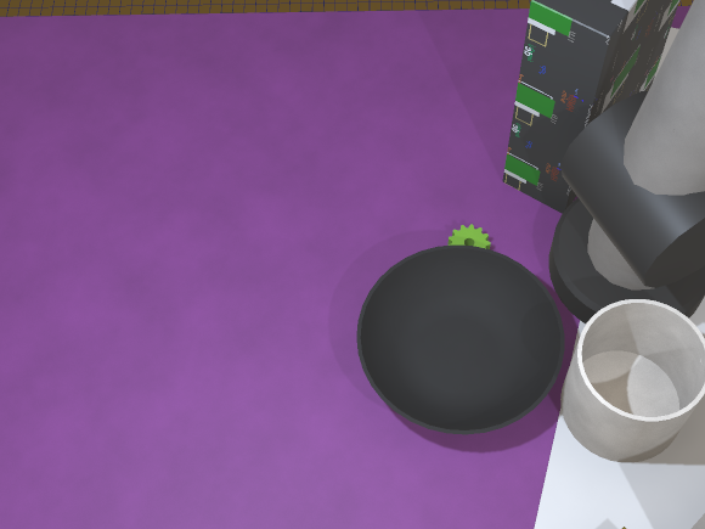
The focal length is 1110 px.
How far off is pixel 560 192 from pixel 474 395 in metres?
0.180

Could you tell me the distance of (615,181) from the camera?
74.8cm

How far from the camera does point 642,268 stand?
746mm

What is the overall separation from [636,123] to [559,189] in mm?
163

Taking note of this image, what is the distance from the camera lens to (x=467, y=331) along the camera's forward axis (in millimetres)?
860

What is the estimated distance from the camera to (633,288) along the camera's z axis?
0.834 meters

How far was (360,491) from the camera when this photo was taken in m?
0.807

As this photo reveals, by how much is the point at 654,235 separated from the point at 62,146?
0.511 meters

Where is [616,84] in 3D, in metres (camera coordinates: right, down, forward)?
(0.195, -0.133, 0.817)

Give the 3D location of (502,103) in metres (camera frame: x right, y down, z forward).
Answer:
(0.131, -0.140, 0.965)

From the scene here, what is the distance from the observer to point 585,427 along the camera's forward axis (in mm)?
791

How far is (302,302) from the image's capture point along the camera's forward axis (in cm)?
88.1

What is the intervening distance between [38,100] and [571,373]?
52.7 centimetres

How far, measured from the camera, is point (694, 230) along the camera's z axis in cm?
72.3
